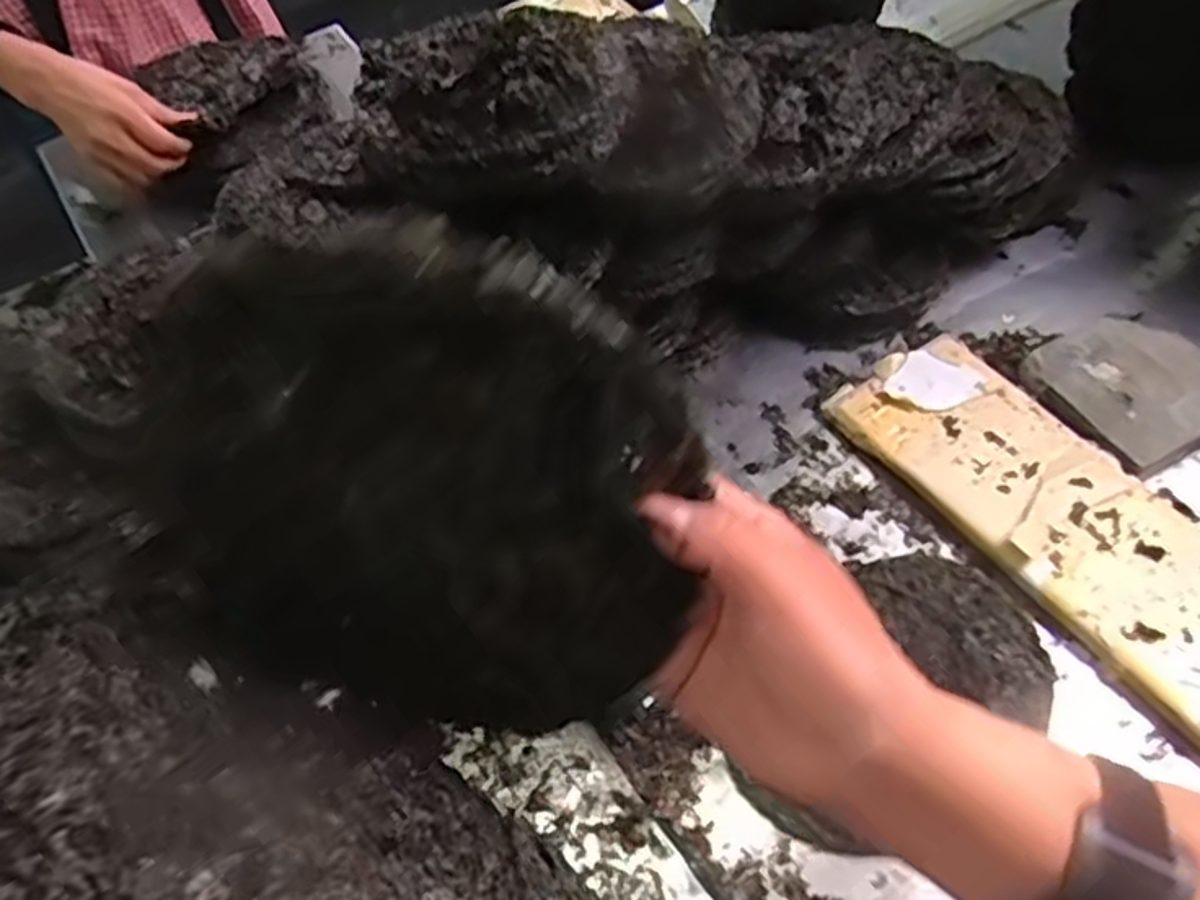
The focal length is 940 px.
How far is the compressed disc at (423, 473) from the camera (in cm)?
28.7
